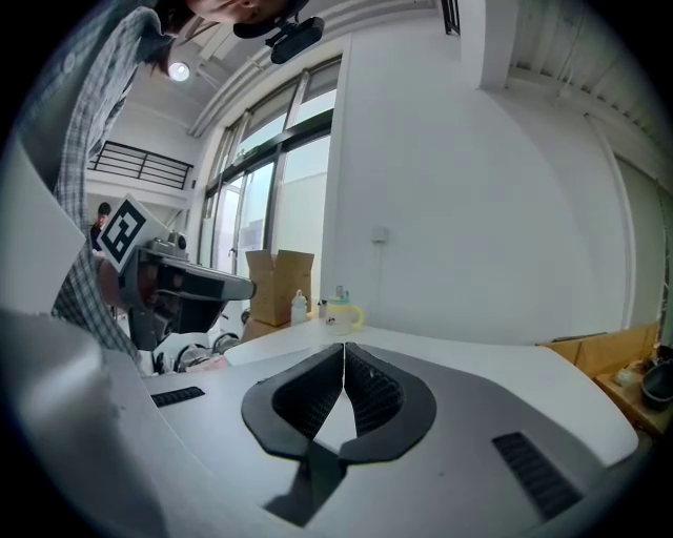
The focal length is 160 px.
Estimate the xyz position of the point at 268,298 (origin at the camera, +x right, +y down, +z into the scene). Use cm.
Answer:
(-40.1, 17.9, 82.5)

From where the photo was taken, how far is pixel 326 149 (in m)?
1.481

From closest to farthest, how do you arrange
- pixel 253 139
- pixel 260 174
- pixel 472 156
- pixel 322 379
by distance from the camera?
pixel 322 379
pixel 472 156
pixel 260 174
pixel 253 139

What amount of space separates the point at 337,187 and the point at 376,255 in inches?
20.76

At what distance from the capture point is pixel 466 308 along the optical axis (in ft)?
2.120

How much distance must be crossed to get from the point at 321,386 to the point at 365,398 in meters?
0.028

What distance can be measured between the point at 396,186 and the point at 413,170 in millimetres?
138

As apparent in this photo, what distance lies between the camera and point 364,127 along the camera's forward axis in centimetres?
91.5

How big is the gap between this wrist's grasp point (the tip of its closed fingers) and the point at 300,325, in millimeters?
729

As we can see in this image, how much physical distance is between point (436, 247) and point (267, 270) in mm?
898

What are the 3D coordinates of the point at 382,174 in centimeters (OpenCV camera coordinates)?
(24.7, -55.3, 86.2)

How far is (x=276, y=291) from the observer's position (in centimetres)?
82.1

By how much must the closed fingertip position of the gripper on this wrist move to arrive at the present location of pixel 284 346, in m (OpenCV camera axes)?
(-0.205, 0.244, 0.432)

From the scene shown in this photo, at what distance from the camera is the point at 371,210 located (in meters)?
0.891

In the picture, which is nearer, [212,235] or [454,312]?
[454,312]

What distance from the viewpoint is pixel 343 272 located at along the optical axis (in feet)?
3.150

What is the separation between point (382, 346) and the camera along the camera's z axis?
1.870 ft

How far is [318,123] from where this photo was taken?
1391 mm

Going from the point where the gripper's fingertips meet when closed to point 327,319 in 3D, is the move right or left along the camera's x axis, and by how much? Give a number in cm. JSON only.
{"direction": "left", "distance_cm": 5.3}

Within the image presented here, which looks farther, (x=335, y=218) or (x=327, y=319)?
(x=335, y=218)

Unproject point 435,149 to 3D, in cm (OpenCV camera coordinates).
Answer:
(54.7, -67.8, 71.4)

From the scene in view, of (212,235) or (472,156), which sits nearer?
(472,156)

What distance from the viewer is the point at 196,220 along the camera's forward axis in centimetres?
278.5

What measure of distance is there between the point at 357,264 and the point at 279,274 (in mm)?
445

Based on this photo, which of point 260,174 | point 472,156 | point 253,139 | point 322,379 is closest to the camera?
point 322,379

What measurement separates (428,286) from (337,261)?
543 mm

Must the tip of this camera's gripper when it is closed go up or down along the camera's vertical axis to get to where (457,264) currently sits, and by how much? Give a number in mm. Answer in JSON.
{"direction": "up", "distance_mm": 65}
